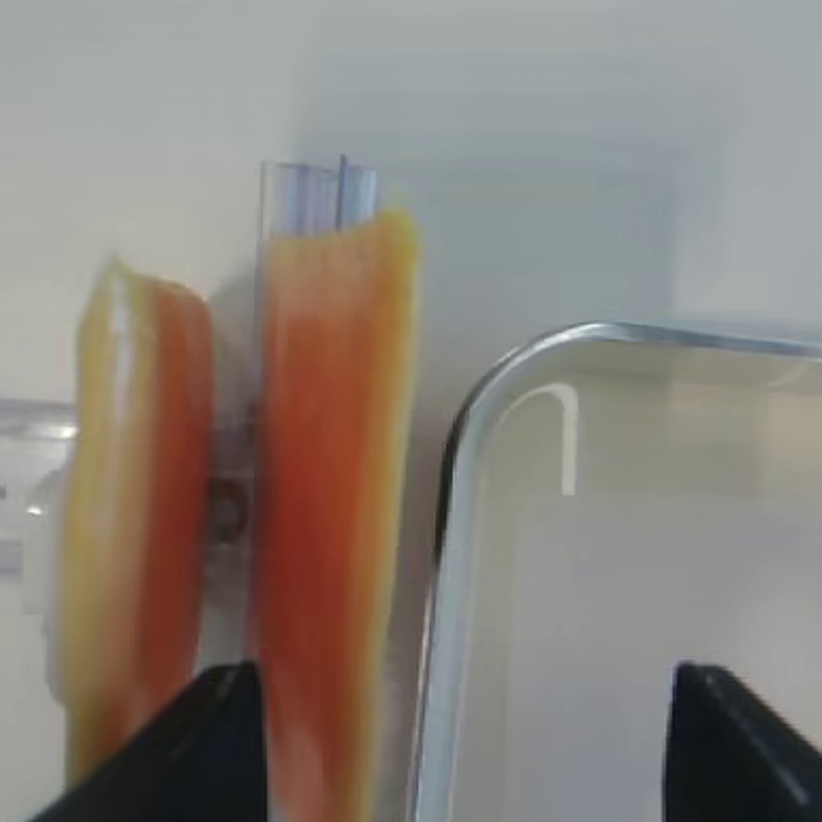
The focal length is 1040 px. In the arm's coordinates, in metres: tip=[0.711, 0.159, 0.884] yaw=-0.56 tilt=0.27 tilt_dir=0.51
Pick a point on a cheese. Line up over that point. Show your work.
Cheese: pixel (336, 536)
Where the gripper would land: (401, 539)
Gap right in the image ≈ -0.014 m
Gap up in the image ≈ 0.019 m
Image right, in the arm's axes = (cos(yaw), sin(yaw)) = (cos(-0.56), sin(-0.56)) = (0.847, -0.531)
Image up, in the arm's axes = (-sin(yaw), cos(yaw)) = (0.531, 0.847)
Move = gap right × image right + gap up × image up = -0.014 × (0.847, -0.531) + 0.019 × (0.531, 0.847) = (-0.002, 0.024) m
Target = tip + move = (0.711, 0.159) + (-0.002, 0.024) = (0.709, 0.183) m
Length of the move = √((-0.002)² + 0.024²) = 0.024 m
Lined up before the move (within 0.02 m)? 0.024 ≥ 0.02, so no
